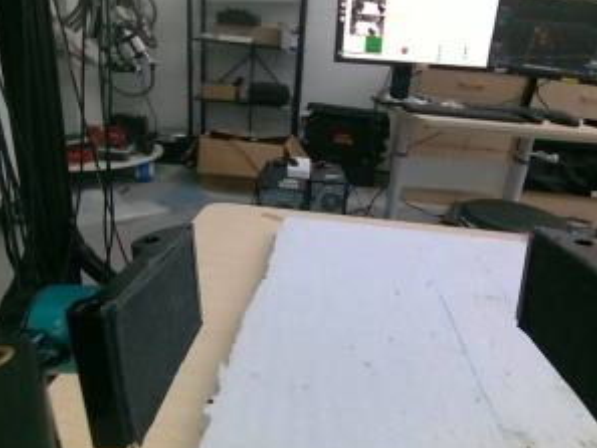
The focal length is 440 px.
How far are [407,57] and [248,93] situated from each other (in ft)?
5.230

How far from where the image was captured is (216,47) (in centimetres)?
315.3

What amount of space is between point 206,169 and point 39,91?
1.576 metres

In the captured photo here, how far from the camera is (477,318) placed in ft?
0.966

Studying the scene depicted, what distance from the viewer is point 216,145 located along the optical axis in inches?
99.45

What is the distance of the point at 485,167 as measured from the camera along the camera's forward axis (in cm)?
198.7

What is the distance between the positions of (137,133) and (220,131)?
53.7 centimetres

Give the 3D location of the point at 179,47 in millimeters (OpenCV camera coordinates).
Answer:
(-810, -1215, 3043)

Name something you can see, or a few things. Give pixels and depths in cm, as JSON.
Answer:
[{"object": "bare mat", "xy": [394, 330], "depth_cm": 27.5}]

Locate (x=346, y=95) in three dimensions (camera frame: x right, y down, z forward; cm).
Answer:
(34.5, -91.0, 308.6)

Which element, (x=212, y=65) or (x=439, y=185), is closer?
(x=439, y=185)

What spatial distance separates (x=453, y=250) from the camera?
1.326ft

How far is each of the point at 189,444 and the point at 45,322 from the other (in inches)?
5.98

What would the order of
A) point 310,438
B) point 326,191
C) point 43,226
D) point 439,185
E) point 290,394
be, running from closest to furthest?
point 310,438, point 290,394, point 43,226, point 326,191, point 439,185

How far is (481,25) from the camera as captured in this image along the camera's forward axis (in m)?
1.643

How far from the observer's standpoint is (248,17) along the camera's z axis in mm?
2964

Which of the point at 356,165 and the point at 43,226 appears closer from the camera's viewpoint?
the point at 43,226

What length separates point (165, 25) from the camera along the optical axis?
3004 mm
